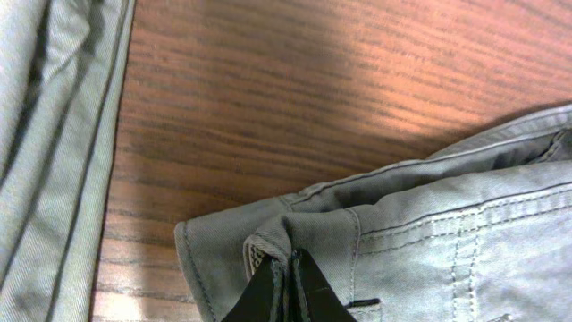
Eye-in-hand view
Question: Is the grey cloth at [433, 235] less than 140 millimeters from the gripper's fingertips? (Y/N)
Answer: Y

